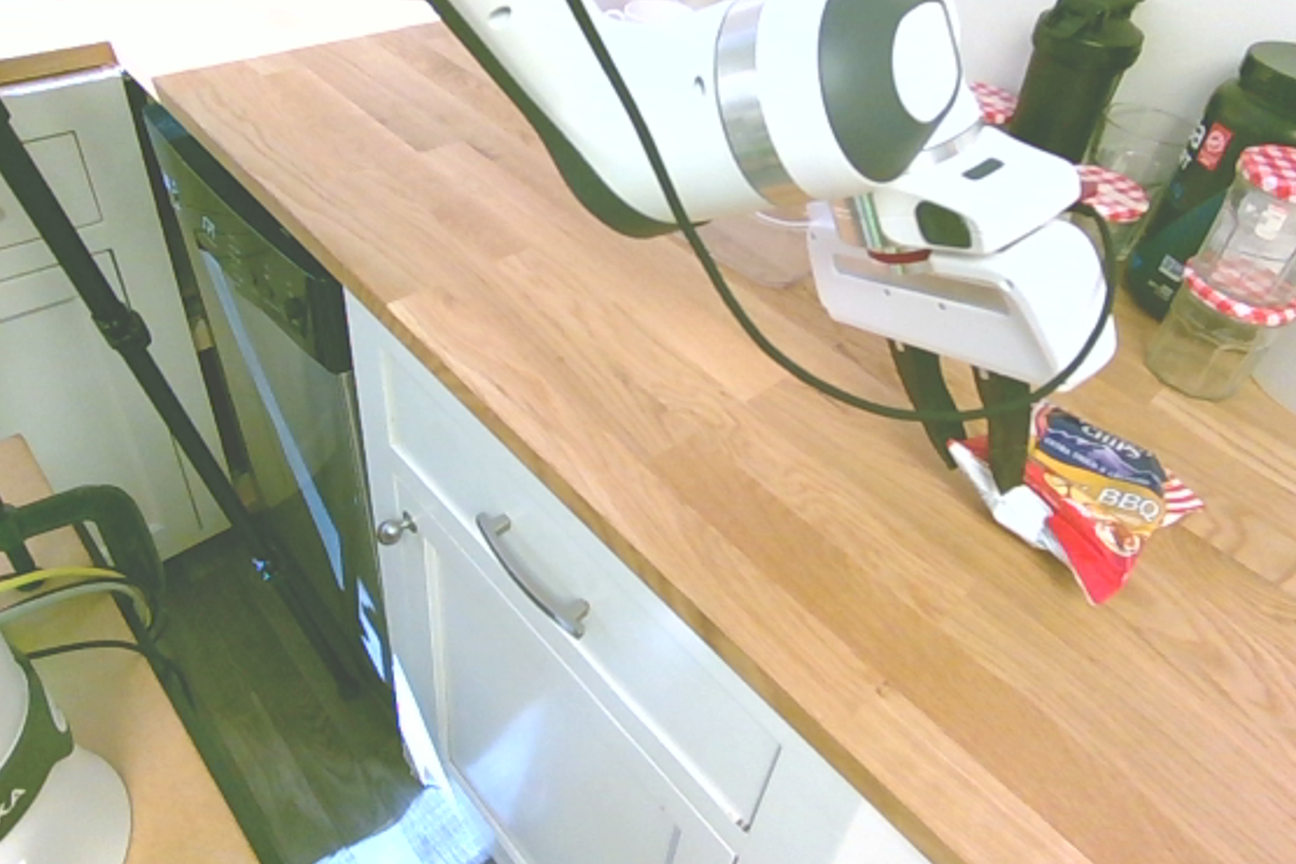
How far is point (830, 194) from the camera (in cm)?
38.1
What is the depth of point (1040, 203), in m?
0.409
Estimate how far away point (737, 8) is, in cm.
37.2
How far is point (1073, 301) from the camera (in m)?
0.414
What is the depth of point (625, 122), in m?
0.395
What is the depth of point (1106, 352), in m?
0.426
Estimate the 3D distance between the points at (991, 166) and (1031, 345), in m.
0.088
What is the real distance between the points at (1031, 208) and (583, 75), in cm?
20.9
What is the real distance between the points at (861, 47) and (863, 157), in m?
0.042
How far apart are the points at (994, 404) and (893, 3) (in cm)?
24.2
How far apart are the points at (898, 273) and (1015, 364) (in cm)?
8.5
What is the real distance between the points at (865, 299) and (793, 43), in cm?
23.4
